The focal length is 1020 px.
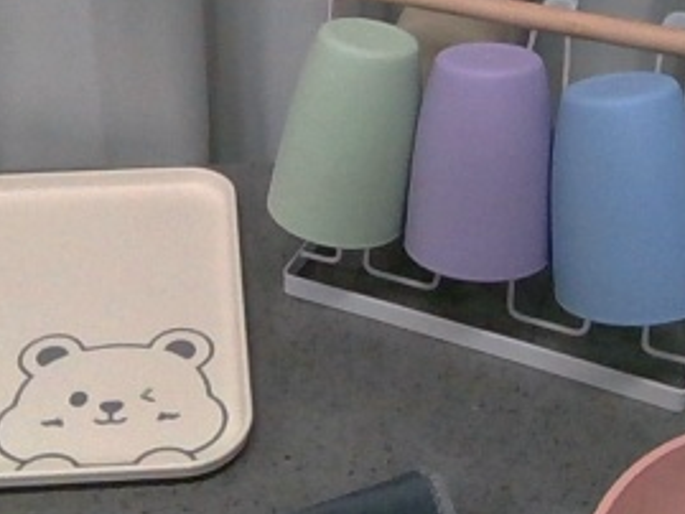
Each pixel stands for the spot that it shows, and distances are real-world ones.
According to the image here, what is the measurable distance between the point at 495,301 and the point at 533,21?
160 mm

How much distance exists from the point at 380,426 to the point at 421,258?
0.286 ft

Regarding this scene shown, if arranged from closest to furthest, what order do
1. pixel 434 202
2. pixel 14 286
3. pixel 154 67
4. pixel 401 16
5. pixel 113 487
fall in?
pixel 113 487 → pixel 434 202 → pixel 401 16 → pixel 14 286 → pixel 154 67

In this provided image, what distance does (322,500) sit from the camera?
1.551 feet

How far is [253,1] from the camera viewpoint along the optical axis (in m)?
0.67

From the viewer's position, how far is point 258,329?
1.876 feet

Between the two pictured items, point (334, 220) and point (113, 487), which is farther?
point (334, 220)

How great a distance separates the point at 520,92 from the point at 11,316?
309mm

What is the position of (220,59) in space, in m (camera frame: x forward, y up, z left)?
(0.702, 0.139, 0.086)

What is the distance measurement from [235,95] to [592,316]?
327 mm

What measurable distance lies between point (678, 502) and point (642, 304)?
12.2 cm

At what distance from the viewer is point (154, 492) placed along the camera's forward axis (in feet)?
1.55

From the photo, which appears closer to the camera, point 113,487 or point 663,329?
point 113,487

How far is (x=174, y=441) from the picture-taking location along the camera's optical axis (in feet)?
1.63

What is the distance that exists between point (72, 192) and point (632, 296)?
379 mm

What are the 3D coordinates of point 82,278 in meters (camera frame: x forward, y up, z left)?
(0.603, -0.013, 0.156)

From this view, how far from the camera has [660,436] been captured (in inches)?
20.23

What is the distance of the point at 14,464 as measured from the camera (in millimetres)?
481

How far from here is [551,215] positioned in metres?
0.51

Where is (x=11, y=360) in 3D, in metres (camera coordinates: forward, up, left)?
(0.542, -0.056, 0.179)

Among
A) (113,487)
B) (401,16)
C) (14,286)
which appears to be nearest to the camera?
(113,487)

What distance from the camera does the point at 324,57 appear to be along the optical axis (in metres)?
0.51

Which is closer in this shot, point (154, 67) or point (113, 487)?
point (113, 487)
